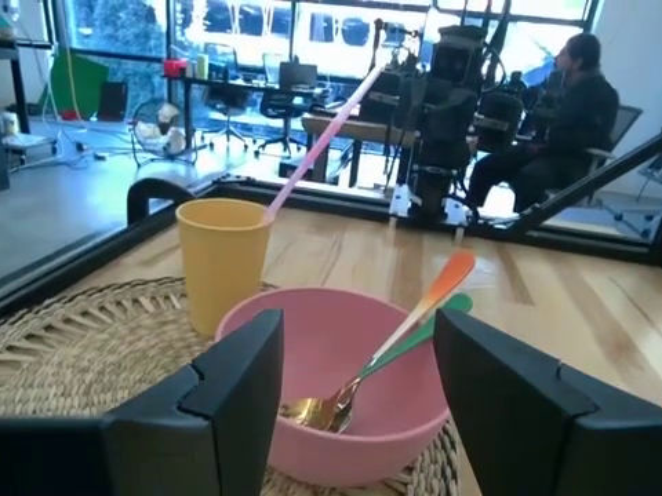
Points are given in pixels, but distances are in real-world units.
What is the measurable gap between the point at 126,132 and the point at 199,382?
5.086m

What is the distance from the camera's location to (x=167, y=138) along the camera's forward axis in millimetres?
4095

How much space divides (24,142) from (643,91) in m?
5.185

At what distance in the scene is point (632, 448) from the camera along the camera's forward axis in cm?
4.8

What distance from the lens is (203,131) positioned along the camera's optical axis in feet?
14.608

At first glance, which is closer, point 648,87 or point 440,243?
point 440,243

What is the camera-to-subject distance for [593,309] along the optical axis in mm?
534

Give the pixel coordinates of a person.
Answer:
[573,112]

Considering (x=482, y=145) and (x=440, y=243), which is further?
(x=440, y=243)

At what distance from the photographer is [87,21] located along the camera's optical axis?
447.3 centimetres

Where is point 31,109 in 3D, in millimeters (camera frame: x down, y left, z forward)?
(-1350, 2925, 4261)

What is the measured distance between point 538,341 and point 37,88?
5.146 meters

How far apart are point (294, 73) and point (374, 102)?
3852mm

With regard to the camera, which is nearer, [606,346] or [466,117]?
[606,346]

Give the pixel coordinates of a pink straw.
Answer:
(328,132)

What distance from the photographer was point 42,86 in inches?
169.58

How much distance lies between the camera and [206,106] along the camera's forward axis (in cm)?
436.7

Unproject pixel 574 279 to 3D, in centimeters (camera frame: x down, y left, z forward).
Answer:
(4.3, -33.3, 61.5)

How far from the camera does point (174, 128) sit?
4.094 m
